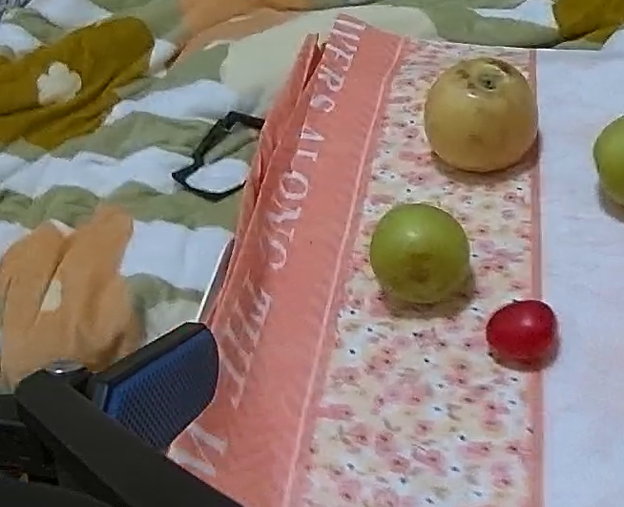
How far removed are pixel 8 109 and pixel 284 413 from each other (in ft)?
2.559

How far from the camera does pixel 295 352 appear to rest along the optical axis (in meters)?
0.380

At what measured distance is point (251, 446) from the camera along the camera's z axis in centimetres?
33.9

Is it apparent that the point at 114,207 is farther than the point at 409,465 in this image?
Yes

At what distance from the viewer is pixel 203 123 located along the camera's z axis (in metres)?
0.889

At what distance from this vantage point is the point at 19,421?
0.097 m

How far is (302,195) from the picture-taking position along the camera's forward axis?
46.5cm

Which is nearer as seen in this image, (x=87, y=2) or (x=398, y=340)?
(x=398, y=340)

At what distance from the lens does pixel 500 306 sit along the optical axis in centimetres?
36.4

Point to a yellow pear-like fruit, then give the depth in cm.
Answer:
[480, 115], 40.2 cm

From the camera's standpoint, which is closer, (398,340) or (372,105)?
(398,340)

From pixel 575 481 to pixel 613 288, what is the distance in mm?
113

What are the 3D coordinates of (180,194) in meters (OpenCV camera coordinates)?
(-0.153, -0.065, 0.817)

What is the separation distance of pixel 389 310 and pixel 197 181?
0.497 meters

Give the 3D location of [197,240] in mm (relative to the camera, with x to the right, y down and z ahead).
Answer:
(-122, -12, 749)

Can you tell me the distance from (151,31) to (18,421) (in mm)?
1019

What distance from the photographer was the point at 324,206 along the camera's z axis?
1.484 ft

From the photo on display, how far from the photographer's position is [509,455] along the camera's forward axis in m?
0.305
